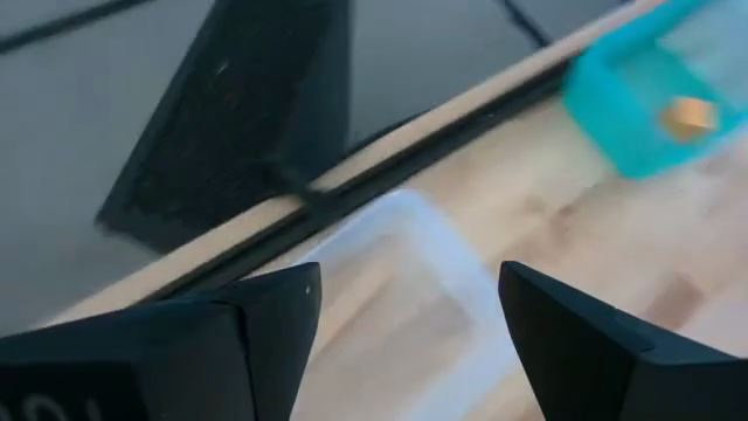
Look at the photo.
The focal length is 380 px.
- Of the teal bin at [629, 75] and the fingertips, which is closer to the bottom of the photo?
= the fingertips
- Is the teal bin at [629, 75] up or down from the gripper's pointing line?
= up
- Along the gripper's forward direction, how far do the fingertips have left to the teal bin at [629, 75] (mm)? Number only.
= 323
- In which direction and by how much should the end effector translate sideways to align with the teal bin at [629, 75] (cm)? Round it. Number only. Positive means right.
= 25
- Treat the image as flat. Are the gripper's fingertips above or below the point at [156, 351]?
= above
